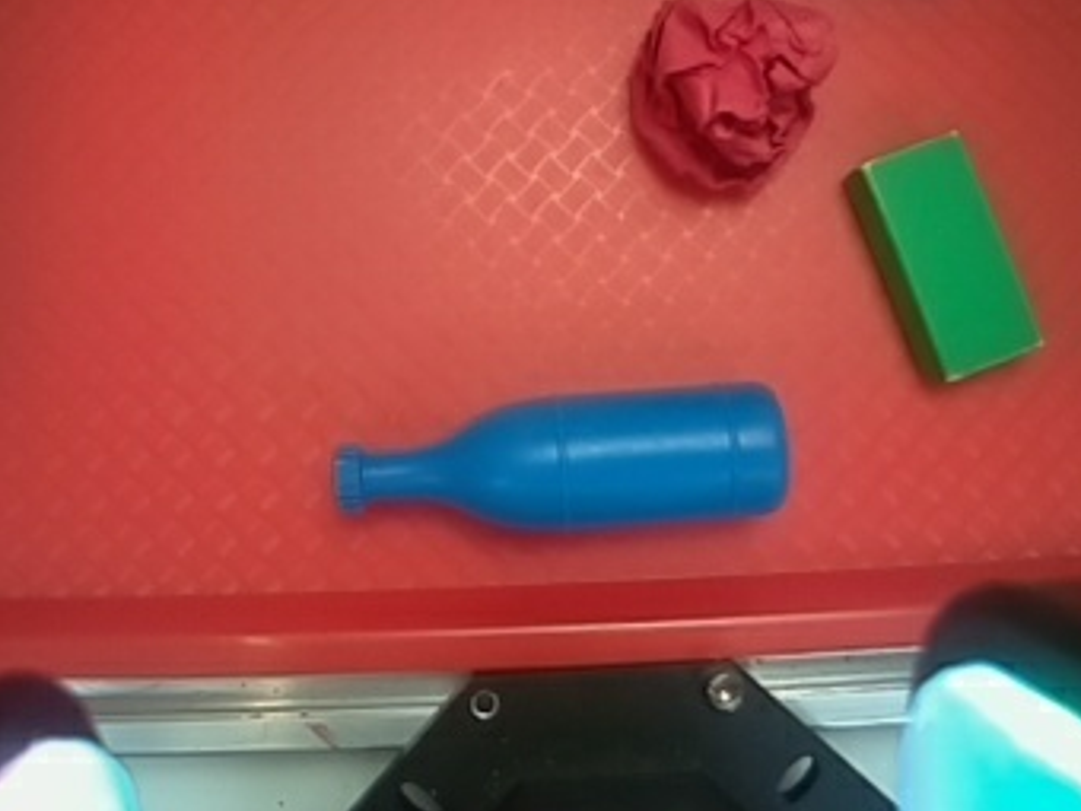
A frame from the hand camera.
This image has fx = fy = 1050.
Question: What width must the gripper clear to close on the green block?
A: 24.4 cm B: 6.5 cm C: 12.6 cm D: 3.3 cm
Answer: D: 3.3 cm

Question: How long is the green block, as best you can tell?
A: 6.1 cm B: 12.7 cm C: 8.8 cm
Answer: A: 6.1 cm

